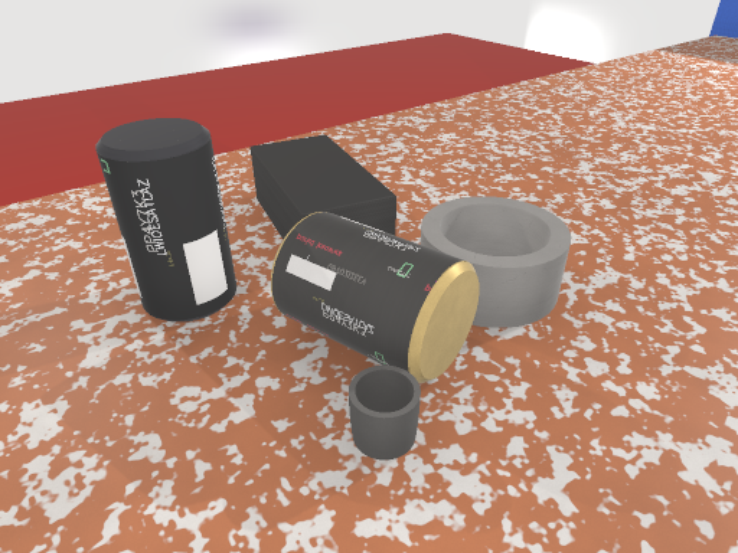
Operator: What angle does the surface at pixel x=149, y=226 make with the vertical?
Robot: 0°
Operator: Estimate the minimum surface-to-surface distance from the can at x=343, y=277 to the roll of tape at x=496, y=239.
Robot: 1.2 cm
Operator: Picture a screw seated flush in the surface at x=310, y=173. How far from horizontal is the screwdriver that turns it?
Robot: 90°
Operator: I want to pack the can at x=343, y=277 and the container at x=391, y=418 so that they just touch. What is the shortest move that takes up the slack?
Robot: 0.5 cm
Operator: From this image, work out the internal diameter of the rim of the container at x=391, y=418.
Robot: 2.9 cm
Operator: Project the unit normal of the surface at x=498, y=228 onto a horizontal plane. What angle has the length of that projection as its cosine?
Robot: 0°
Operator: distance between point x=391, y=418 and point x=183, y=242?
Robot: 17.1 cm
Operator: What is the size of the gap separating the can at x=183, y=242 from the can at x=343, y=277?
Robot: 4.6 cm
